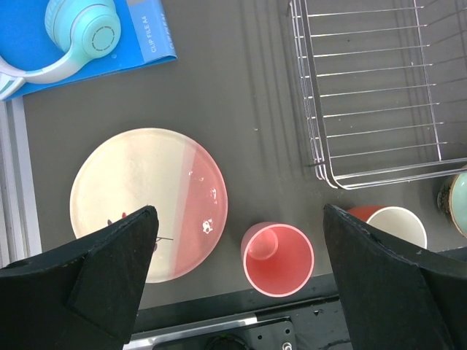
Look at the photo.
### If a tag for the gripper must sit beside it facing the cup, should it go on the gripper's left or right side?
(a) right (b) left
a

### Which way, right or left, should the cream-and-pink plate @ (157,168) be pushed, as seen from the camera, to bring it to the middle of the picture?
(a) right (b) left
a

### A stop to keep the cup from being shoved away by the gripper should go on which side of the cup, left or right, in the camera's view?
(a) left (b) right
b

### If the camera had to face the cream-and-pink plate @ (157,168) squarely, which way would it rotate, left or right?
(a) right (b) left
b

